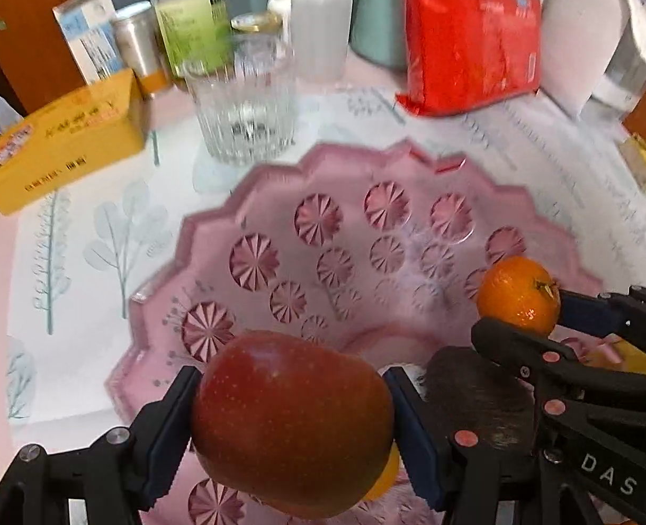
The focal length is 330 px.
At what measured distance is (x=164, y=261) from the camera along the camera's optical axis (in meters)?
0.207

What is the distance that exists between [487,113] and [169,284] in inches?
15.49

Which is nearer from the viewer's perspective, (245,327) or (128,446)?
(128,446)

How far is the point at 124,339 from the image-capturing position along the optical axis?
7.02 inches

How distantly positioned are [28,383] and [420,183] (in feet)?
0.998

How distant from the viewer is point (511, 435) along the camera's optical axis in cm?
12.1

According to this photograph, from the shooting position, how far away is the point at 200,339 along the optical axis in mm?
142

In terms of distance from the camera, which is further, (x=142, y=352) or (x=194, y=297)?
(x=194, y=297)

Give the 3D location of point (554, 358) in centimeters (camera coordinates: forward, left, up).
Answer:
(9.1, -8.3, -3.1)

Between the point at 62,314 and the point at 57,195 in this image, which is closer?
the point at 62,314

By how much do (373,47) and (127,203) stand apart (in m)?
0.330

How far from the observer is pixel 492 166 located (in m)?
0.287

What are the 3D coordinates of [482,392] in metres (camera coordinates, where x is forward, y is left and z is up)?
(0.136, -0.079, -0.061)

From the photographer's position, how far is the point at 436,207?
192mm

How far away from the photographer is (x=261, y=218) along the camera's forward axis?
165mm

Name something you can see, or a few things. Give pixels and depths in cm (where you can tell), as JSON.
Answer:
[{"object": "yellow box", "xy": [70, 140], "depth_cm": 20.6}, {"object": "red apple", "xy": [293, 421], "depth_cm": 7.1}, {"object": "ribbed glass", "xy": [245, 100]}, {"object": "pink plate", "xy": [163, 301], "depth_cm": 13.1}, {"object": "red package", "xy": [470, 37], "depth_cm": 23.6}]

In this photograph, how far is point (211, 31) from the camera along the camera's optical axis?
24.1cm

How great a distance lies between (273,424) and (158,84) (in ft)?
1.199
